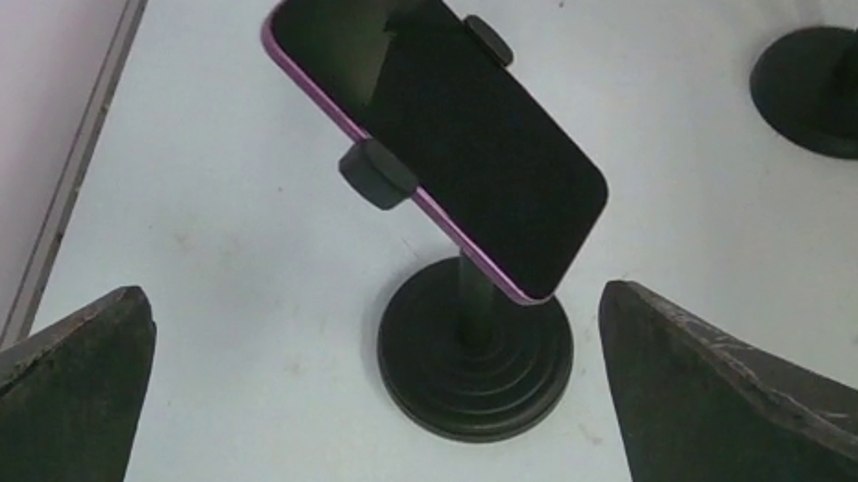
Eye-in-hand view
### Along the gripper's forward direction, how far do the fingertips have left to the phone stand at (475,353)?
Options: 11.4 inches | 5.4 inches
5.4 inches

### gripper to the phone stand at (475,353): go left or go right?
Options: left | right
right

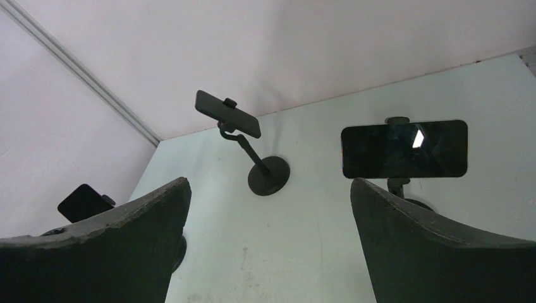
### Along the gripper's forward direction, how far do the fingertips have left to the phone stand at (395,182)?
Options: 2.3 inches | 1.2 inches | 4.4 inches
4.4 inches

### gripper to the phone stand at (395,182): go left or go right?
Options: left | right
right

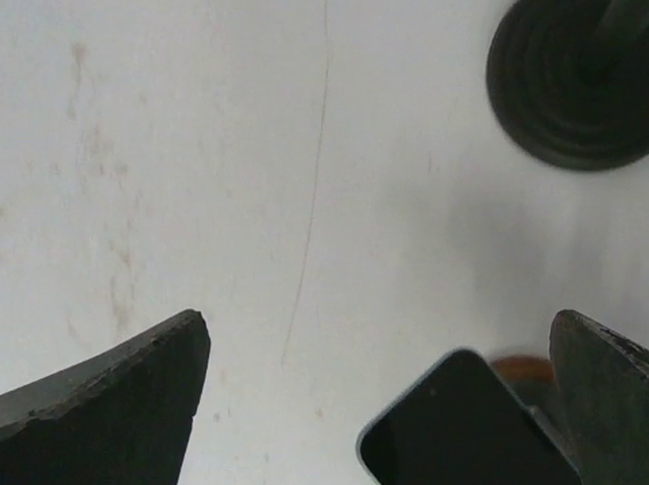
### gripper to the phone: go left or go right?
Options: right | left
right

